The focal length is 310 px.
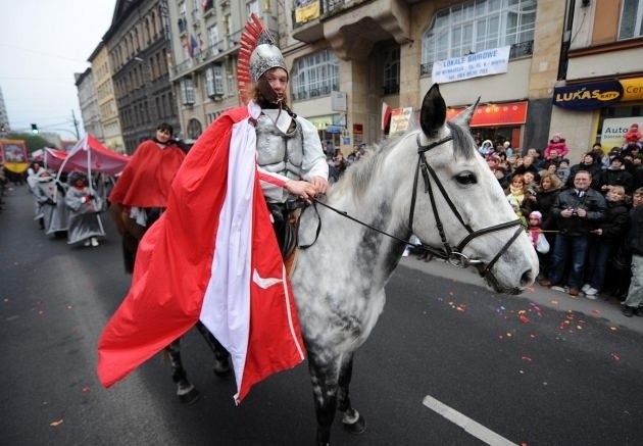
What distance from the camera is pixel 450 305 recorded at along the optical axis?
4.60 meters

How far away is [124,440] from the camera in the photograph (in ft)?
8.30

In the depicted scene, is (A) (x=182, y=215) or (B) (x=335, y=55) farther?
(B) (x=335, y=55)

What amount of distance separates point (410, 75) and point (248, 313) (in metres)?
14.7

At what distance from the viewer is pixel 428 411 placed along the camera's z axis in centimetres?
272

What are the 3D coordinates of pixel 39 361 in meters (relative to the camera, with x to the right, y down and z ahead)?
(-3.23, 1.59, 3.53)

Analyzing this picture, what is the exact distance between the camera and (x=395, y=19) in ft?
42.4

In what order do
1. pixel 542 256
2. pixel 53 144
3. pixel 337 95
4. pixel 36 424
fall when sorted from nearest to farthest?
pixel 36 424, pixel 542 256, pixel 337 95, pixel 53 144

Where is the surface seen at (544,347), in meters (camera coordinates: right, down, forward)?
(2.59, 1.45, 3.58)

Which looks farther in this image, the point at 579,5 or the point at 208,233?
the point at 579,5

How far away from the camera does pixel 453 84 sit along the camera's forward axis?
41.3ft

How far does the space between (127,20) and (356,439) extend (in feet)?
172

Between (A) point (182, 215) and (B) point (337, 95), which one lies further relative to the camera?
(B) point (337, 95)

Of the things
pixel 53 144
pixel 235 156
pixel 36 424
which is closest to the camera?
pixel 235 156

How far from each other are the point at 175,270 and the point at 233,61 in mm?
26397

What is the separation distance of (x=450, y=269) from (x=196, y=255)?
17.4 feet

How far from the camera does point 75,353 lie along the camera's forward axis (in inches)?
144

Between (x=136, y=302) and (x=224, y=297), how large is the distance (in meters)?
0.63

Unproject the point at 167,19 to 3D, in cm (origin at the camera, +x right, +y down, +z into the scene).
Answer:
(-1544, -2042, 3103)

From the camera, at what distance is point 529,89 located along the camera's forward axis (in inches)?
421

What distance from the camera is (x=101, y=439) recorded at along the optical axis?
254 cm

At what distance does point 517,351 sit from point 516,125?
10427 millimetres

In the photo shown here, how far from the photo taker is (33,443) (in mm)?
2504
